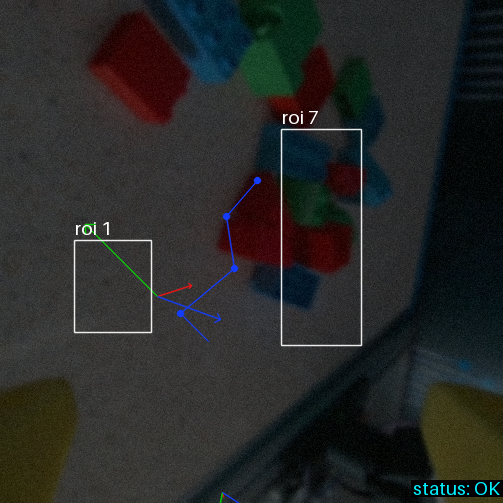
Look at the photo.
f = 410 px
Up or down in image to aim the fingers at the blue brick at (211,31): Up
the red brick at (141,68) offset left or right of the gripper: Left: 0.05 m
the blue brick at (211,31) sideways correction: Left: 0.02 m
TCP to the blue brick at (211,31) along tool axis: 0.16 m
